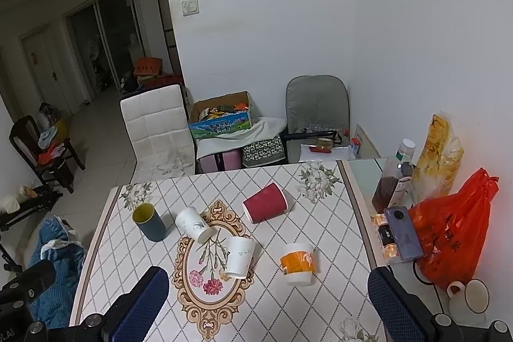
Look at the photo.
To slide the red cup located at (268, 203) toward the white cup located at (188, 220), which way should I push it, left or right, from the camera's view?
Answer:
Left.
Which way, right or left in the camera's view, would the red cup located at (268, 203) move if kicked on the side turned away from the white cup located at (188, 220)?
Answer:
Left.
